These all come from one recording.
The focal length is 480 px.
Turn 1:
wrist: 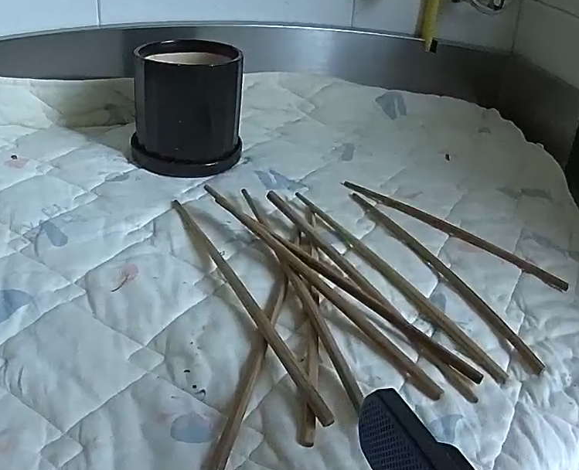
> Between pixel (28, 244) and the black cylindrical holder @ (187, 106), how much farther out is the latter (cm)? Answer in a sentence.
The black cylindrical holder @ (187, 106) is more remote from the camera than pixel (28, 244) by 8.4 centimeters.
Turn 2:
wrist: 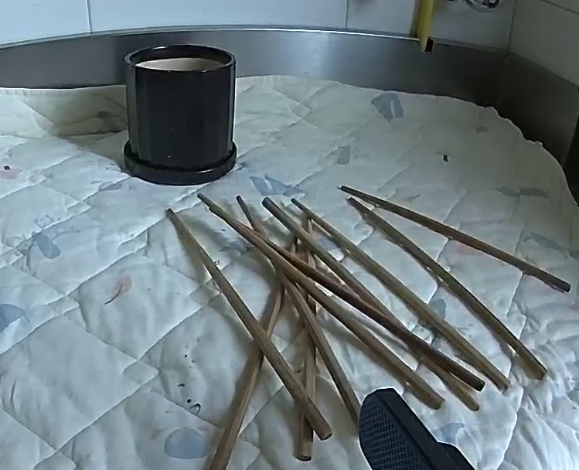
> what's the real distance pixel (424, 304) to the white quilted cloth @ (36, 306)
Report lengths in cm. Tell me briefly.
Straight-line distance, pixel (424, 304) to the white quilted cloth @ (36, 306): 27.0 centimeters.
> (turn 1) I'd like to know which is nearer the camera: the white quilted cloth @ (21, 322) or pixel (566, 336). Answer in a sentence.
Looking at the white quilted cloth @ (21, 322) and pixel (566, 336), what sits nearer the lens is the white quilted cloth @ (21, 322).
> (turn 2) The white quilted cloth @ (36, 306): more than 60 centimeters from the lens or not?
no
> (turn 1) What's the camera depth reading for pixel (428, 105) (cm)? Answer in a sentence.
Pixel (428, 105) has a depth from the camera of 64.8 centimeters.
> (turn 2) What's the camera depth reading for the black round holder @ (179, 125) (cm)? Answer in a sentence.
The camera sees the black round holder @ (179, 125) at a depth of 40.9 centimeters.
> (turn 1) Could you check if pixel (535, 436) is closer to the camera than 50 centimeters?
yes
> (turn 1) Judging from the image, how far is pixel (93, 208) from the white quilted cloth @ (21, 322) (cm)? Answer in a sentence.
Measured in 3D, the distance from pixel (93, 208) to the white quilted cloth @ (21, 322) is 14.0 centimeters.
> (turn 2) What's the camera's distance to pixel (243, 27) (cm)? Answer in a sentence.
From where the picture was taken, pixel (243, 27) is about 53.8 centimeters away.
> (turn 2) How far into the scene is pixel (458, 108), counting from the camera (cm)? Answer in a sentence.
The estimated depth of pixel (458, 108) from the camera is 66.4 centimeters.
